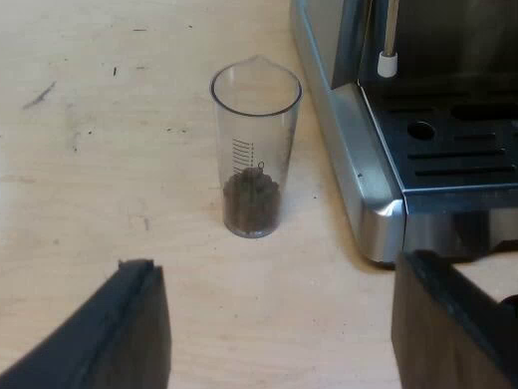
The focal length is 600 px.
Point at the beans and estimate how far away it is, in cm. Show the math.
Pixel: (252, 202)
Edges: (223, 202), (280, 202)
Apparent size = 280 − 223 = 57 px
Physical size ≈ 3.7 cm
Depth = focal length × physical size / apparent size = 600 × 3.7 / 57 = 38.9 cm
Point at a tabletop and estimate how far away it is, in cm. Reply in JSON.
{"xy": [58, 162], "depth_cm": 45.5}
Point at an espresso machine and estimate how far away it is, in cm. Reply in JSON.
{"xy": [351, 141], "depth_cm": 41.1}
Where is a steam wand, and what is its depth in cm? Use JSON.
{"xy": [392, 2], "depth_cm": 37.9}
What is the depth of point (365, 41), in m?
0.42
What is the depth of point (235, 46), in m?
0.58
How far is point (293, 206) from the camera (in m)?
0.43
